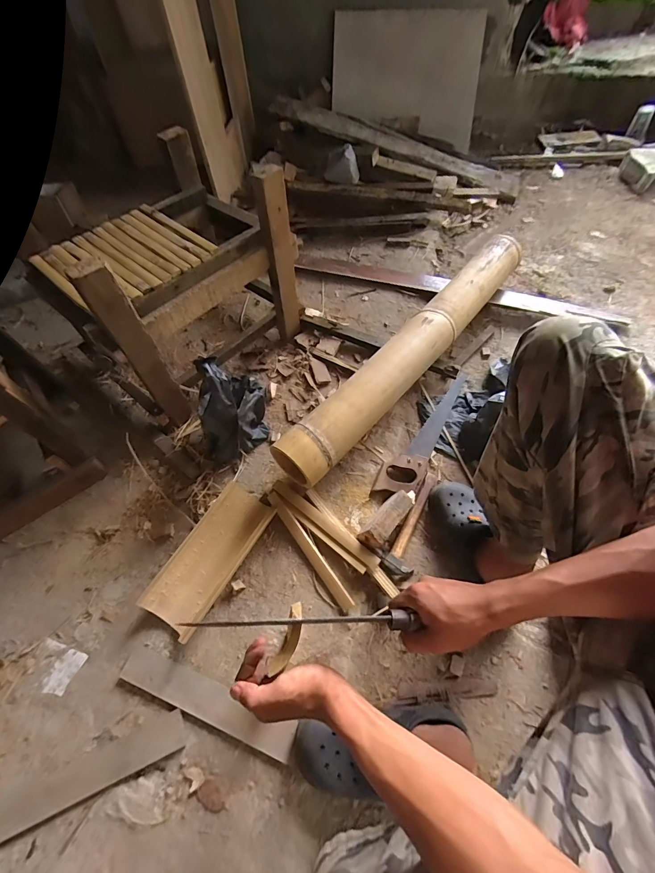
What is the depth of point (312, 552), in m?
0.713
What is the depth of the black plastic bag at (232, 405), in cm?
76.7
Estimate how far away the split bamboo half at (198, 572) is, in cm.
70.4
